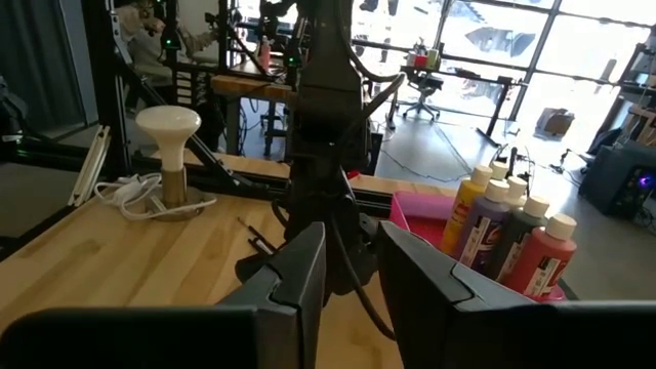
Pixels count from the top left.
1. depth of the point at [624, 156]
~276.8 centimeters.
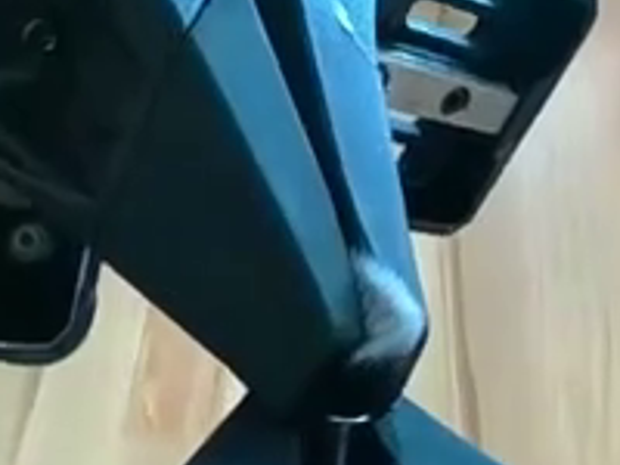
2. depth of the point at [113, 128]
~11.2 centimeters.
